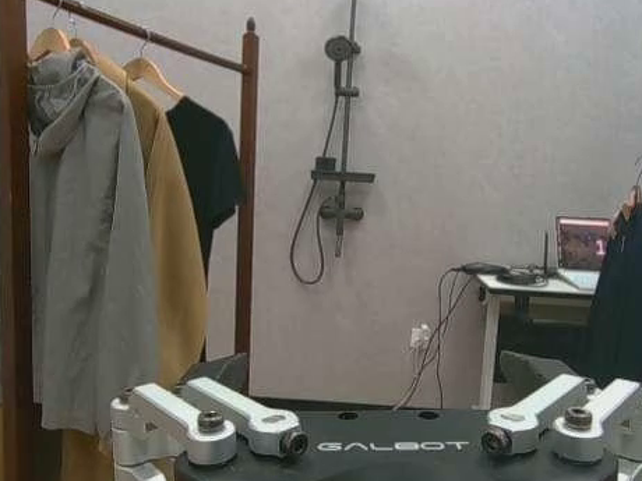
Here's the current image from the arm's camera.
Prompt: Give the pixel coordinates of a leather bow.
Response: no leather bow in this image

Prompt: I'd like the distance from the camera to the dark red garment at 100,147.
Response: not in frame

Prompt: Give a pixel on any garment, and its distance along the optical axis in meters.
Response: 623,307, 1.39 m

